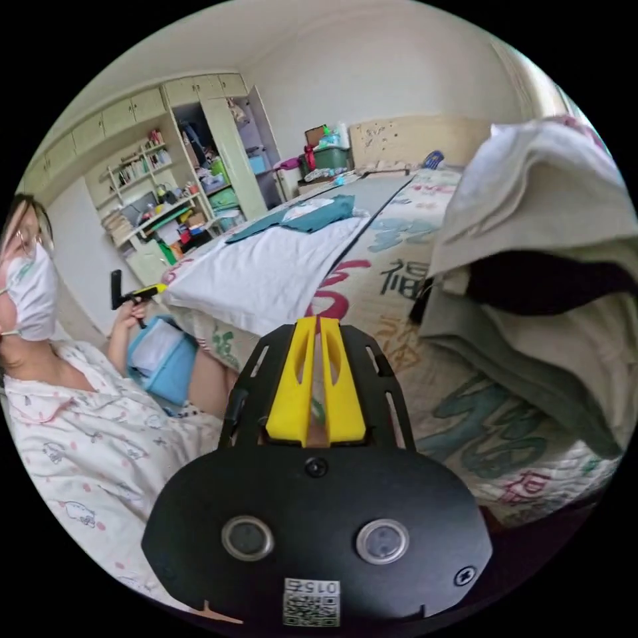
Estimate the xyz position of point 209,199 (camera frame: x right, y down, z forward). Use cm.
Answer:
(-172.7, -195.3, 230.5)

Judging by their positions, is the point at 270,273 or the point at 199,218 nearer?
the point at 270,273

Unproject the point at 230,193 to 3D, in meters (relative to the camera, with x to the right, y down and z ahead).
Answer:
(-1.453, -2.146, 2.474)

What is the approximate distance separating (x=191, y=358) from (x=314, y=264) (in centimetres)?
90.7

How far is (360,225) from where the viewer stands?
44.5 cm

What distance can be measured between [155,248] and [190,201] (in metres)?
0.883

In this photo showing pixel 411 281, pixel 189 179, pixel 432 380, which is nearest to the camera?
pixel 432 380

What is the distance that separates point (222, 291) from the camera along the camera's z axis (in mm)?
393

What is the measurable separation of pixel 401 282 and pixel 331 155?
8.862 feet

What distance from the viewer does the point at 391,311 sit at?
0.270 meters

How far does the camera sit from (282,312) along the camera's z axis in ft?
1.025

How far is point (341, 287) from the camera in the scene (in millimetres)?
325

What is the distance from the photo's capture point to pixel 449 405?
17.7 cm

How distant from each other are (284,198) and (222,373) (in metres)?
3.065

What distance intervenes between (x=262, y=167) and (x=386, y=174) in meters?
2.545

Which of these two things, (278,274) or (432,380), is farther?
(278,274)

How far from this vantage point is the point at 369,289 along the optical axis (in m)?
0.309

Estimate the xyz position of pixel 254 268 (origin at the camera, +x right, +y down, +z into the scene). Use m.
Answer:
(-0.155, -0.134, 0.429)

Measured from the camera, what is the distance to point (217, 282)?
0.432m

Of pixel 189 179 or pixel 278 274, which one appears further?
pixel 189 179

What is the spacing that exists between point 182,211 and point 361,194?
280.2 cm

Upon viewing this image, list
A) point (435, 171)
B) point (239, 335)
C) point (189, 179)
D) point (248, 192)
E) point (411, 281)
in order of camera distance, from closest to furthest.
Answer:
1. point (411, 281)
2. point (239, 335)
3. point (435, 171)
4. point (189, 179)
5. point (248, 192)

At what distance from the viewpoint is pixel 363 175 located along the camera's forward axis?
169.8cm
